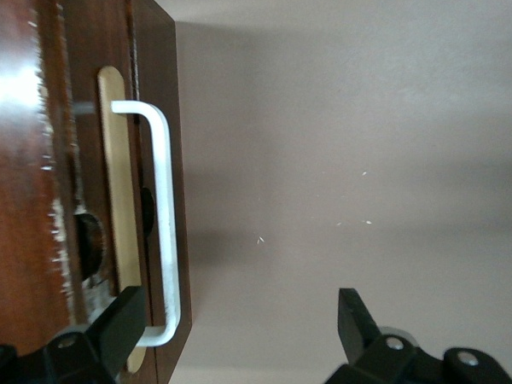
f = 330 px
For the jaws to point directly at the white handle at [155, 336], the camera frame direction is down.
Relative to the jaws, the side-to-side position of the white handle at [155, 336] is 6.2 centimeters left.
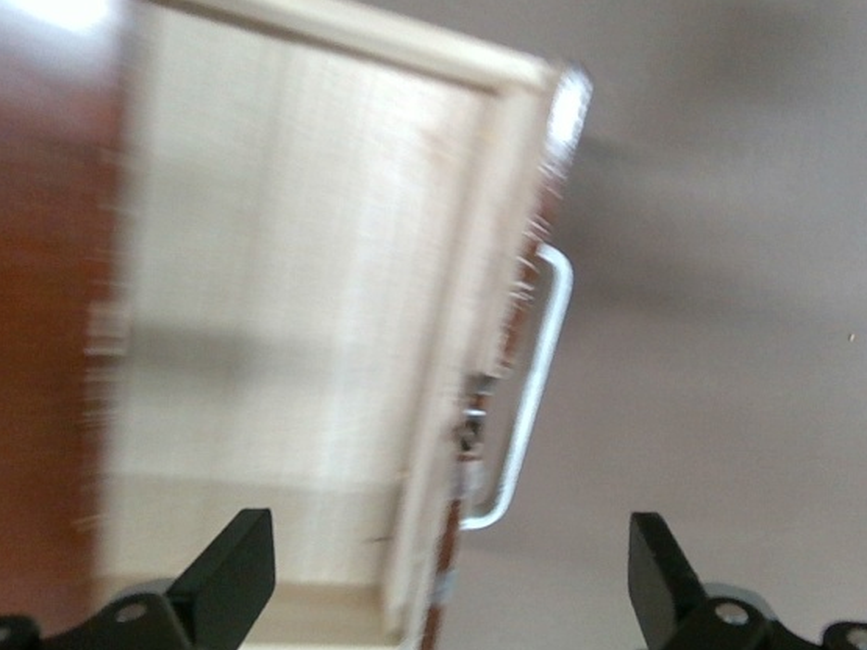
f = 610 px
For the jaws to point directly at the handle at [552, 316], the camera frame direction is up.
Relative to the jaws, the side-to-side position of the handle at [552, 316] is 5.9 centimeters right.
